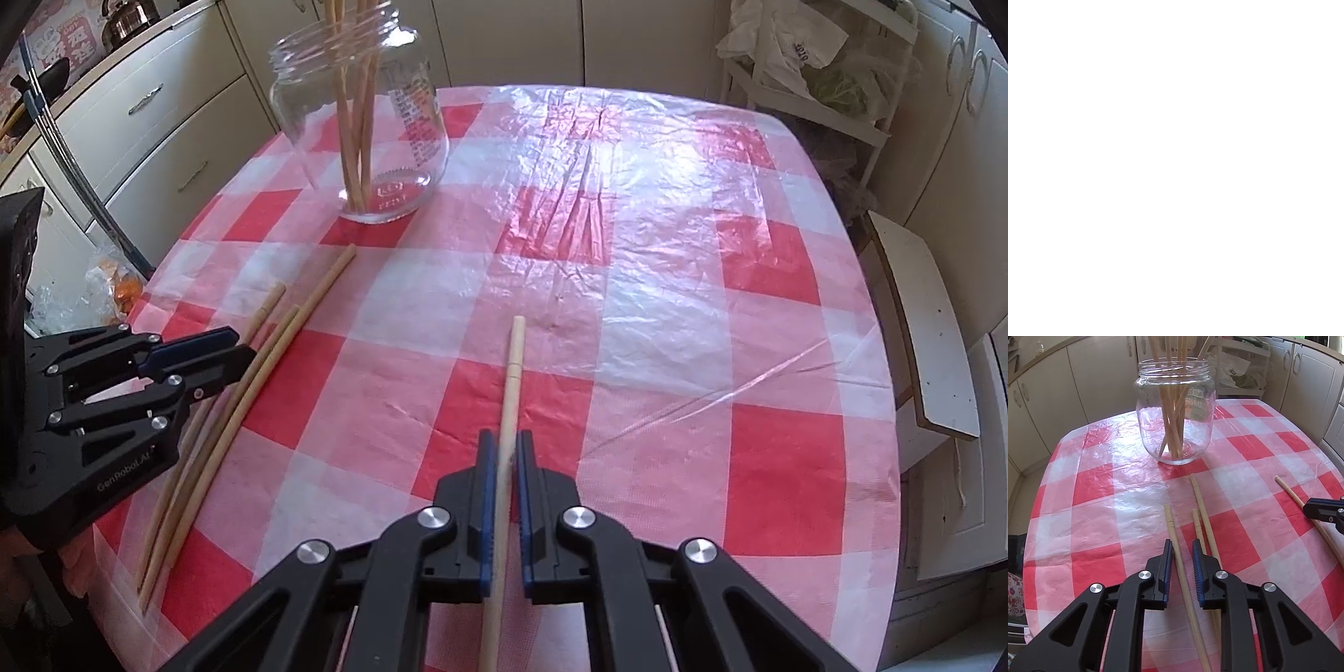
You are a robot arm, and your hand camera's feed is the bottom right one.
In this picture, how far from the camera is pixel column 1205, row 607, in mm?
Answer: Close to 66 mm.
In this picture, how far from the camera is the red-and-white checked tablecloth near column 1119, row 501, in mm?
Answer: Close to 160 mm.
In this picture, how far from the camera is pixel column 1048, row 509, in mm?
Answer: Close to 155 mm.
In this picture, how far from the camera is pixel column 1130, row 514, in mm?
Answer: Close to 150 mm.
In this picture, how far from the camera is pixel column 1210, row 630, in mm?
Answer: Close to 89 mm.
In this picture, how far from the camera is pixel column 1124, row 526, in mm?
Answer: Close to 143 mm.
